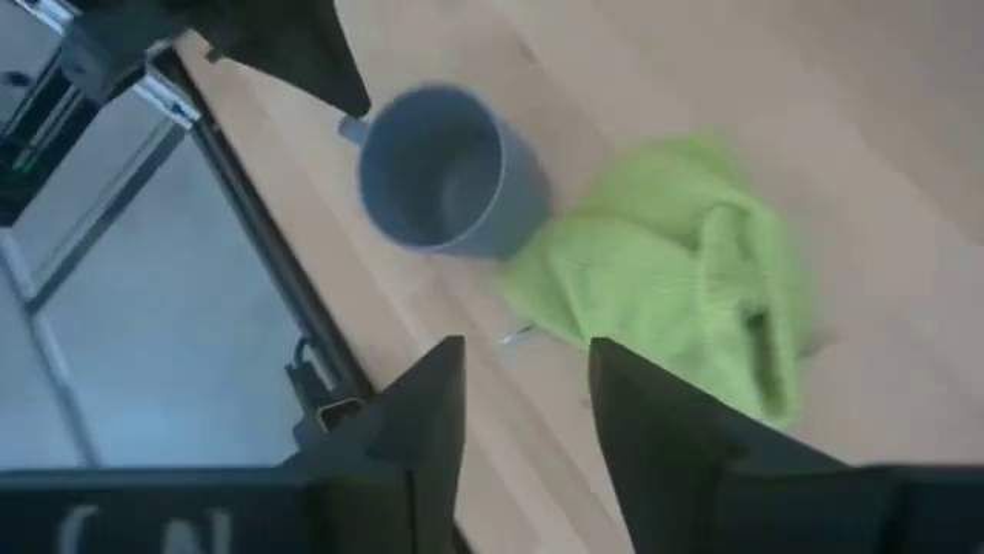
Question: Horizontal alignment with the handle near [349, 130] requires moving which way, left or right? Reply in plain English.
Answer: Left, judging by the image.

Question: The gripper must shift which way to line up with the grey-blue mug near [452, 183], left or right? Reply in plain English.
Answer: Should be left.

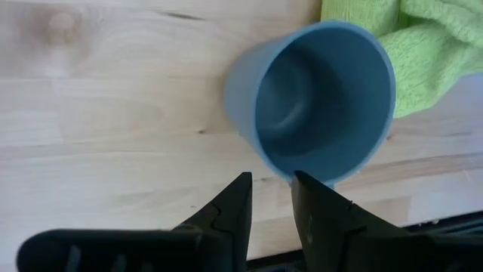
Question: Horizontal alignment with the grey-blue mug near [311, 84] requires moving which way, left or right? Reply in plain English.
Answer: Right, judging by the image.

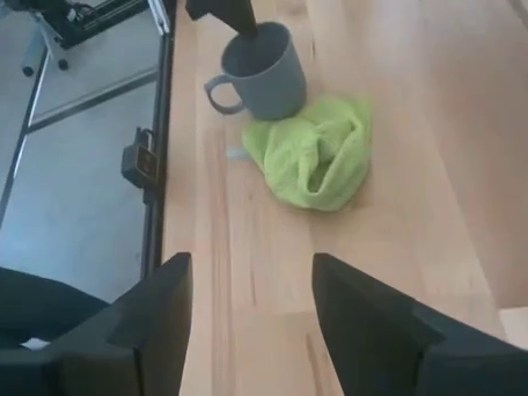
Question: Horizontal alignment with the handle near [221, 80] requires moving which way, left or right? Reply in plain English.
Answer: Left, judging by the image.

